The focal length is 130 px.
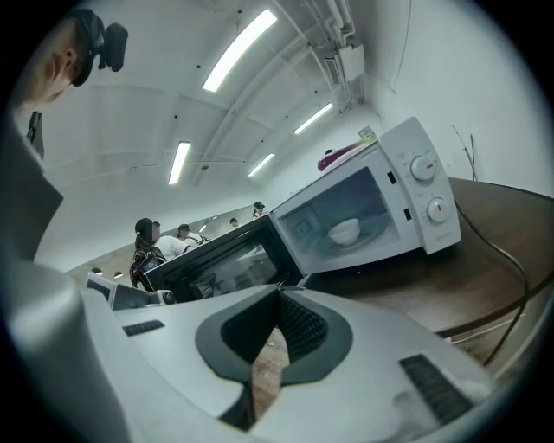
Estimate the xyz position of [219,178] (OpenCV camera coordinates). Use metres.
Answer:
(-2.092, -1.444, 4.232)

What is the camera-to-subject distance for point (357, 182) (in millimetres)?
457

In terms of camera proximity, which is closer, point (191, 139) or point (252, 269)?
point (252, 269)

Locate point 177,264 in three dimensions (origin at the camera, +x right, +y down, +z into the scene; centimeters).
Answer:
(-21.2, 9.3, 22.5)

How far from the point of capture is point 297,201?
337 millimetres

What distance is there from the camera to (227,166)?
12.738 feet

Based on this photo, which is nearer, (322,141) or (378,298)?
(378,298)

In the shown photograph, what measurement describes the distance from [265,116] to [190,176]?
271.7 centimetres

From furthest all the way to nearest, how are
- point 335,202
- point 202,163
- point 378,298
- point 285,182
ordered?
point 285,182 > point 202,163 > point 335,202 > point 378,298

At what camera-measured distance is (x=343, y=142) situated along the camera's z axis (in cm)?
346.9

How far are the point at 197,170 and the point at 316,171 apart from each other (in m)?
3.652

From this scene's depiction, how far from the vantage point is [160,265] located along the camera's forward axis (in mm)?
205

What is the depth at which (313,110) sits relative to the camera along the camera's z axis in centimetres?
298.6

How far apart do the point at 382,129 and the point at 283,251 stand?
4.729 meters

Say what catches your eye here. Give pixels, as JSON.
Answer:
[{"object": "microwave", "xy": [415, 194]}]

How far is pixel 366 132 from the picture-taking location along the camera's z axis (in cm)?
305.8

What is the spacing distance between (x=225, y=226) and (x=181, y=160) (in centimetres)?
267.3

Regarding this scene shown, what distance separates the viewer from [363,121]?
117.33 inches
